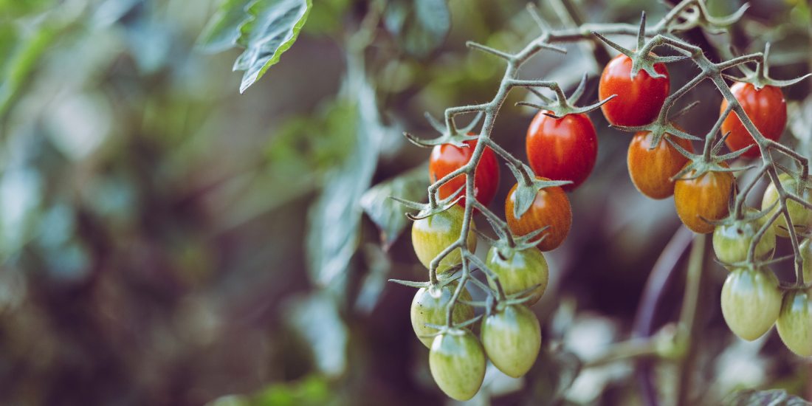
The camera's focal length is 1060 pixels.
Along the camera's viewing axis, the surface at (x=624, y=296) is 80.2 centimeters out.
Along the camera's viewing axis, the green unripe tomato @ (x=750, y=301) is 40.4 centimeters out.
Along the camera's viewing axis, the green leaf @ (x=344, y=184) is 61.4 centimeters out.
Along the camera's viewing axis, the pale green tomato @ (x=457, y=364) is 41.1 centimeters out.
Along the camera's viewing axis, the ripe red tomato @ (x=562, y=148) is 44.2 centimeters out.
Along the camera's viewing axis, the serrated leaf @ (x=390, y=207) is 50.3 centimeters out.
